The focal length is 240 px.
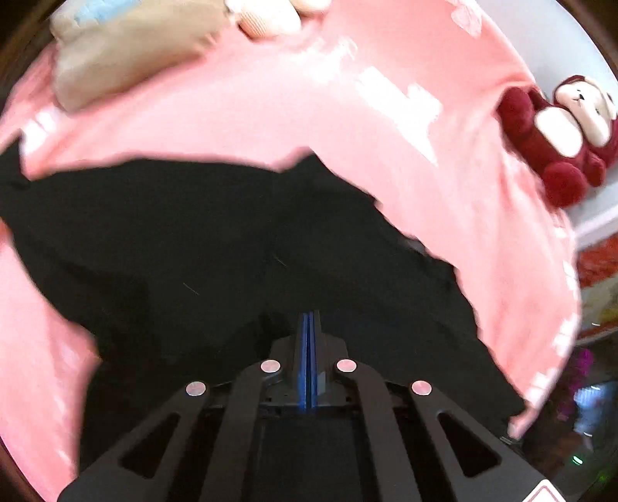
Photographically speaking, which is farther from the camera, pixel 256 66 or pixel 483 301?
pixel 483 301

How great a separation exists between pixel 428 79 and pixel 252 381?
0.723 meters

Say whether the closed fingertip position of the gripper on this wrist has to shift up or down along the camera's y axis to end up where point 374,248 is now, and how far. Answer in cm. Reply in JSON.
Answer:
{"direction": "up", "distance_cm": 4.4}

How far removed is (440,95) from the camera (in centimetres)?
46.0

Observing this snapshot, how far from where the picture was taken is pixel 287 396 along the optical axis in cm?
6.9

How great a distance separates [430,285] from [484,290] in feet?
0.903

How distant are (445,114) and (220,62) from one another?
1.797 feet

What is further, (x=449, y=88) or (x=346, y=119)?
(x=449, y=88)

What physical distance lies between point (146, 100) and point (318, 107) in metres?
0.217

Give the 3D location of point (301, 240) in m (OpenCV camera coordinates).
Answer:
(-0.006, -0.014, 0.175)

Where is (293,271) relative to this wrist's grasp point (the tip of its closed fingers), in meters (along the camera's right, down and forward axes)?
(-0.011, -0.026, 0.035)

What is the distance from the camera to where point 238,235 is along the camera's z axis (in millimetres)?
158

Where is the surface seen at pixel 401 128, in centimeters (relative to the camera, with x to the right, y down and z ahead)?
(18.3, -26.1, 40.3)

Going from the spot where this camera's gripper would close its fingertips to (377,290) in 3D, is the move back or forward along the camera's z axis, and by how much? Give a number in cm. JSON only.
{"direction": "forward", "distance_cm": 5.6}

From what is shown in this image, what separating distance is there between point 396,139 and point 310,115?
0.594 feet

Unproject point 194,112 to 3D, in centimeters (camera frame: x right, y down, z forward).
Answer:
(-11.6, -14.7, 18.6)

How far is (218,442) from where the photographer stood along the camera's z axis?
44 mm

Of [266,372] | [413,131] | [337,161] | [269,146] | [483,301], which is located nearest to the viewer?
[266,372]

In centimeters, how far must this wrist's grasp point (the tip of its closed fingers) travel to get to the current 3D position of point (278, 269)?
4.7

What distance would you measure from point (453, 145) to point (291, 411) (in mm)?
646

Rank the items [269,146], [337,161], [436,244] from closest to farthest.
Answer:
[269,146]
[337,161]
[436,244]

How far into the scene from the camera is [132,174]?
139 mm

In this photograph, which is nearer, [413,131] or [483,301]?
[483,301]

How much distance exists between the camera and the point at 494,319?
1.199 ft

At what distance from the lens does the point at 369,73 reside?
1.384 feet

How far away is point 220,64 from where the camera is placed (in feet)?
0.779

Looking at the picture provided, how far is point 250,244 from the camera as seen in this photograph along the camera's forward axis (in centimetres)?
16.0
